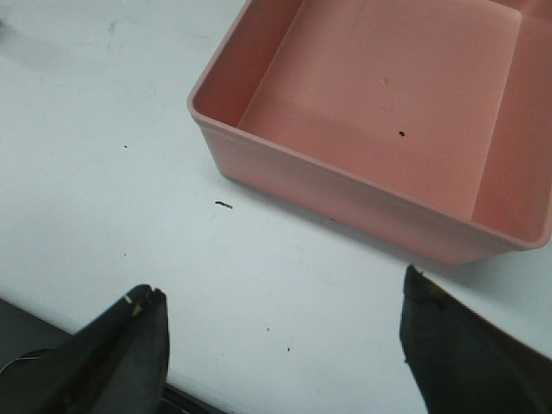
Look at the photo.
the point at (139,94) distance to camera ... 39.8cm
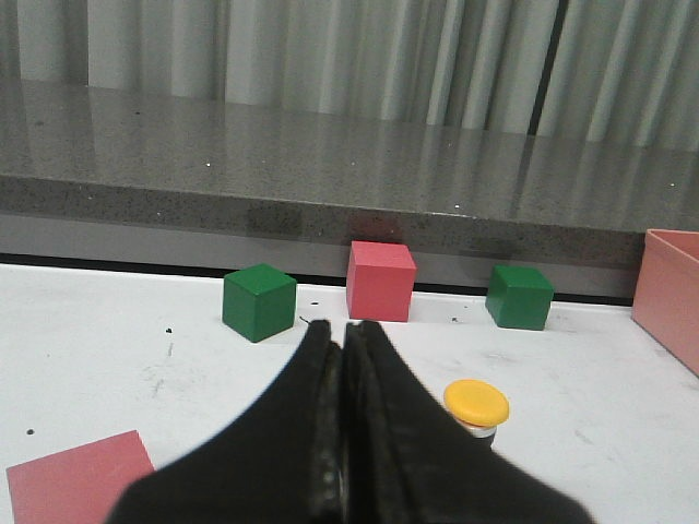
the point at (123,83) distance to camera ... 108.3cm
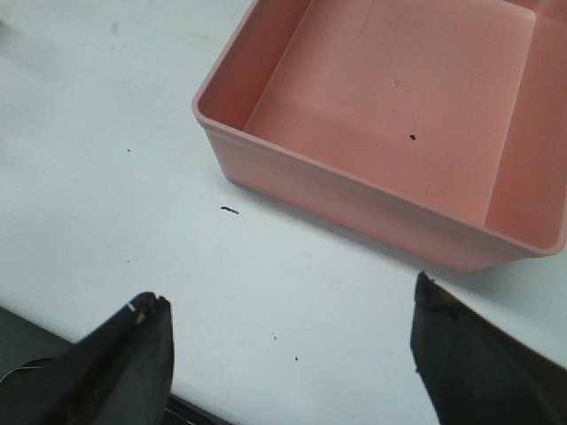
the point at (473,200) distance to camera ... 37.1cm
